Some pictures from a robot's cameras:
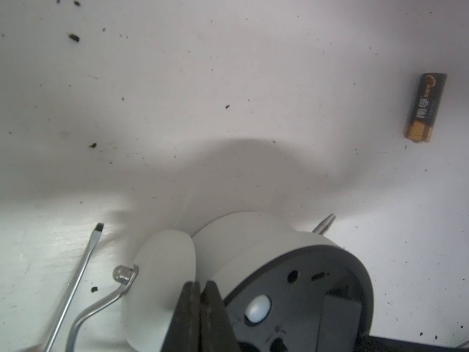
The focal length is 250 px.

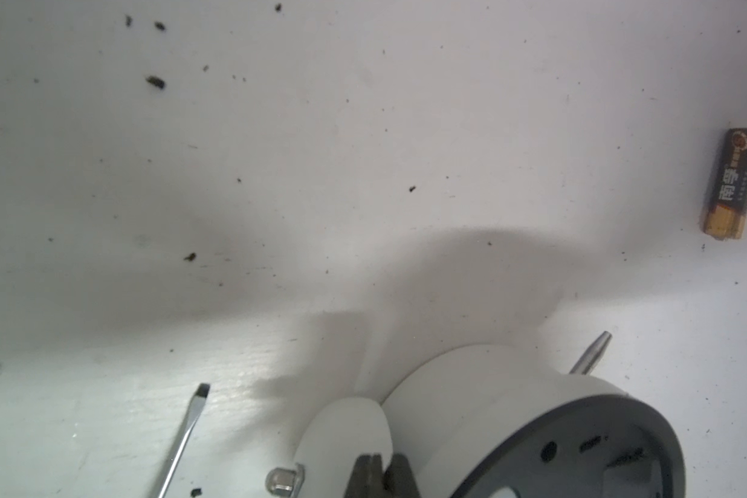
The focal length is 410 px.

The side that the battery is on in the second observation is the right.
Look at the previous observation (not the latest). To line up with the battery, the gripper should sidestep right.
